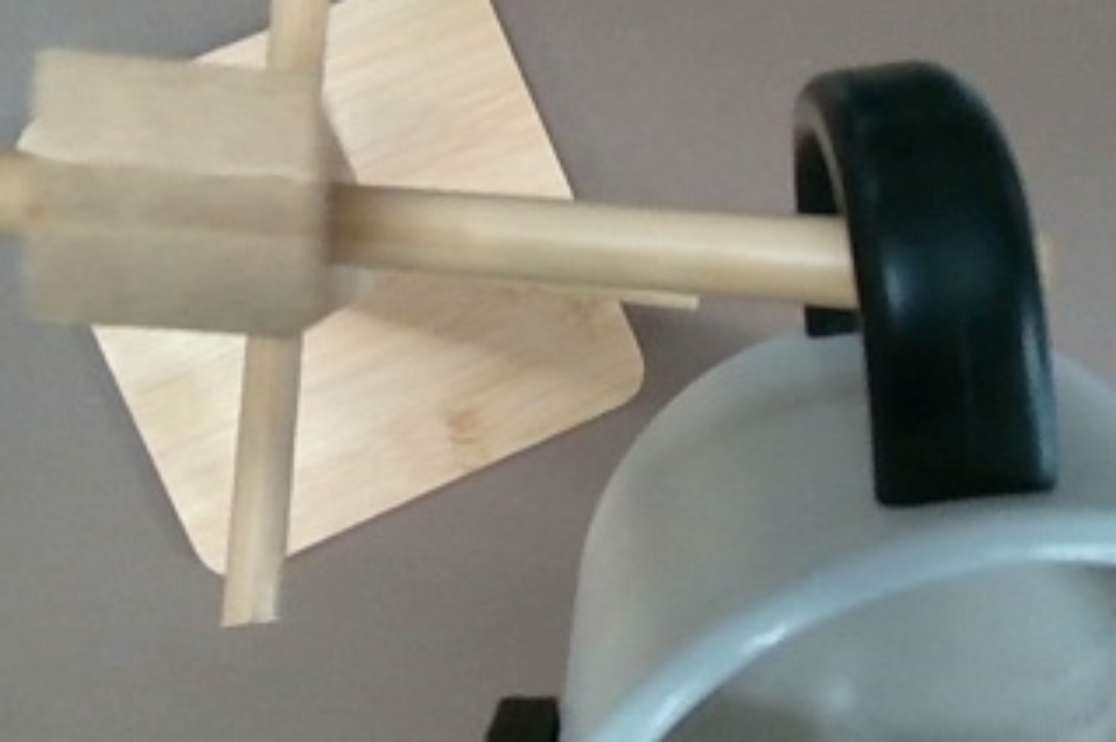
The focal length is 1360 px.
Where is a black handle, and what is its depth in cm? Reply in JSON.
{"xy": [897, 148], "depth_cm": 12.0}
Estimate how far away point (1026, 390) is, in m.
0.12
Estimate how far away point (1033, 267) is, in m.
0.12
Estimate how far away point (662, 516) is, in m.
0.15
